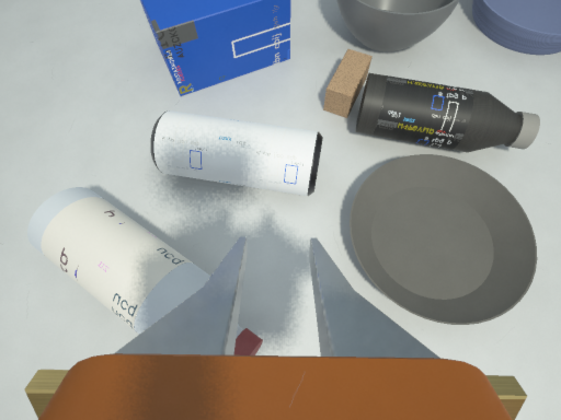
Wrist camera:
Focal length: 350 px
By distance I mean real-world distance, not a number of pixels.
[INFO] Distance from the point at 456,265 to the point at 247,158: 18cm
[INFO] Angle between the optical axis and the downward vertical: 25 deg
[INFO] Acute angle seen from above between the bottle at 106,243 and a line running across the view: 35 deg
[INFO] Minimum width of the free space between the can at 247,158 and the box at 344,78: 5cm
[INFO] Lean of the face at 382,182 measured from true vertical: 46 deg
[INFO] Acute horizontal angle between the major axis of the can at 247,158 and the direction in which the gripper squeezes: 10 deg
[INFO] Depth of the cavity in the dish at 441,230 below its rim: 2cm
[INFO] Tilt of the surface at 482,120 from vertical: 51 deg
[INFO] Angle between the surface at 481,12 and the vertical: 16 deg
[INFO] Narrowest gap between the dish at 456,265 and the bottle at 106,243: 9cm
